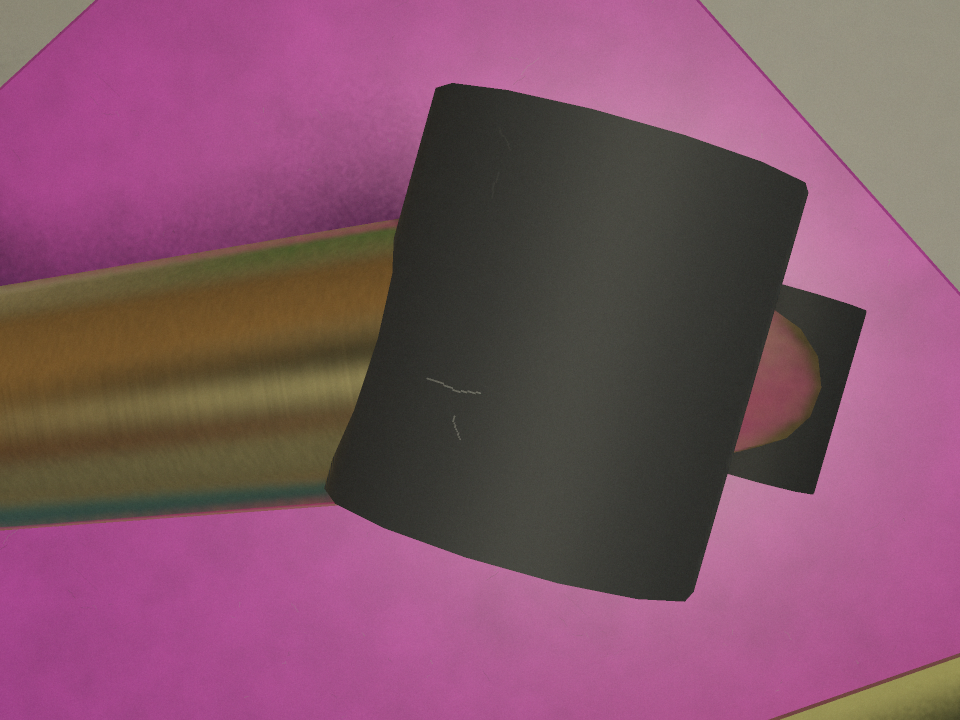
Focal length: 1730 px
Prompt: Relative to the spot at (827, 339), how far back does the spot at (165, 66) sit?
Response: 8.4 inches

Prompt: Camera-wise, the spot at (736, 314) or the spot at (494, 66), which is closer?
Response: the spot at (736, 314)

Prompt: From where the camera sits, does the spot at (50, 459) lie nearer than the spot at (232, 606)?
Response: yep

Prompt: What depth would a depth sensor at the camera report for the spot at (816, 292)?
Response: 39.1 inches

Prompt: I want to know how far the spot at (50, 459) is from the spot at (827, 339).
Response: 18.0 inches

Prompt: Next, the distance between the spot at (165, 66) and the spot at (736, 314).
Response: 28.0 inches

